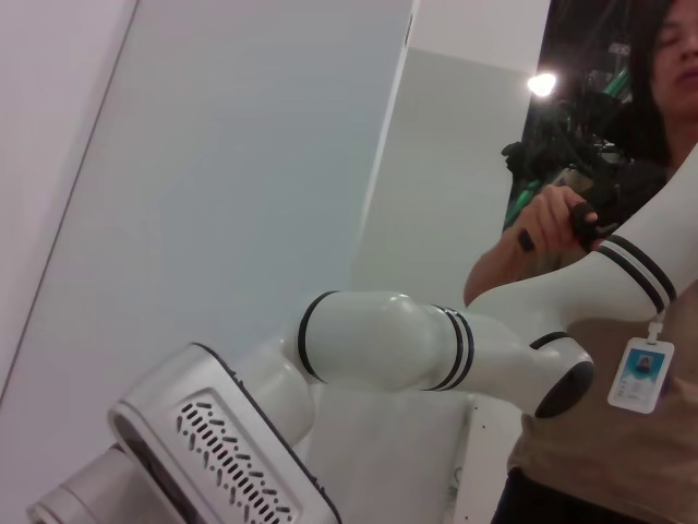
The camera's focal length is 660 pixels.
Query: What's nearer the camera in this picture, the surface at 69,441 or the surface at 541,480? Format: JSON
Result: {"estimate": "surface at 69,441"}
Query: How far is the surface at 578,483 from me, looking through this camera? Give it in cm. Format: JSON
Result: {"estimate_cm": 98.4}
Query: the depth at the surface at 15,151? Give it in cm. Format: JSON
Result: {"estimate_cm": 76.1}
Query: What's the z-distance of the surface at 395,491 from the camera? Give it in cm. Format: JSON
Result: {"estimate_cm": 172.8}
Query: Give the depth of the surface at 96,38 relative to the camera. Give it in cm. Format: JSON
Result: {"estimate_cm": 88.2}
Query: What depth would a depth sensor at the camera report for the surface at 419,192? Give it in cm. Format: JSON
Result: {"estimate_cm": 198.3}
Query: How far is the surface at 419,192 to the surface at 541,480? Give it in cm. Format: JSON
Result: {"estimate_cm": 110.3}
